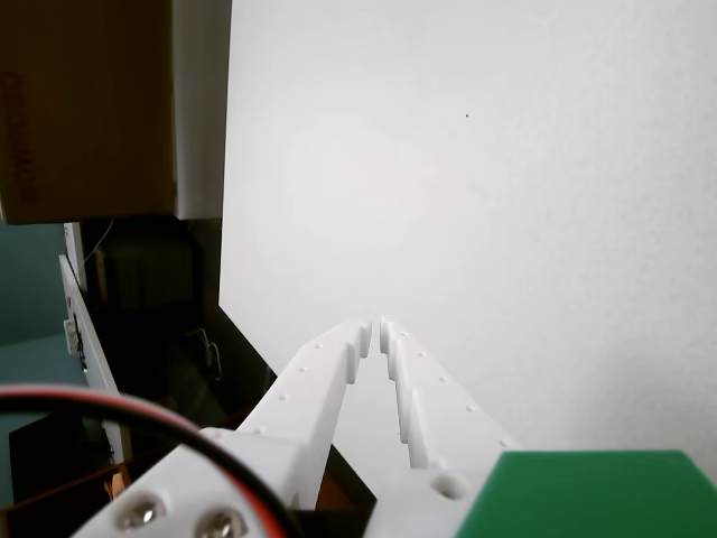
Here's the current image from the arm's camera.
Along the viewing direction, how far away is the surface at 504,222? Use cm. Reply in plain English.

In camera coordinates, the surface at 504,222 has a depth of 19.5 cm.

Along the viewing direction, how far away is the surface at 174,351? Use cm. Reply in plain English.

In camera coordinates, the surface at 174,351 has a depth of 293.7 cm.

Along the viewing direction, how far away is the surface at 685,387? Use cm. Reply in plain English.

In camera coordinates, the surface at 685,387 has a depth of 15.2 cm.

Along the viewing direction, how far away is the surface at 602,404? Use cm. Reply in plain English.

In camera coordinates, the surface at 602,404 has a depth of 17.7 cm.

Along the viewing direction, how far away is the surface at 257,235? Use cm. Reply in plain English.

In camera coordinates, the surface at 257,235 has a depth of 39.5 cm.

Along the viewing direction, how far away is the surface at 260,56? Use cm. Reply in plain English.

In camera coordinates, the surface at 260,56 has a depth of 34.0 cm.

